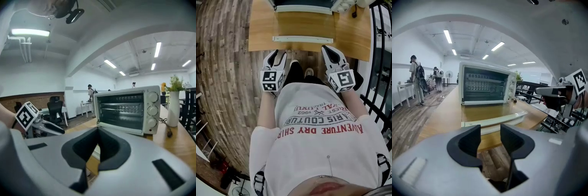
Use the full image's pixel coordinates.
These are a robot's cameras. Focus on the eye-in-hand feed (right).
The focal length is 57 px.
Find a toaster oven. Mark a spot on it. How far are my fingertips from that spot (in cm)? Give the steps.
Where the fingertips would meet: pixel (495, 123), depth ≈ 11.0 cm
Toaster oven: pixel (486, 85), depth ≈ 40.1 cm
Ahead = object depth − fingertip depth = 40.1 − 11.0 = 29.1 cm
Right of the fingertips ≈ -4.1 cm
Down from the fingertips ≈ -14.0 cm
Distance = √(ahead² + right² + down²) = √(29.1² + (-4.1)² + (-14.0)²) = 32.6 cm
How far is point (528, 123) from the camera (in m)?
0.276
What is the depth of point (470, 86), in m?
0.355
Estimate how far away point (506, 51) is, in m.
3.594
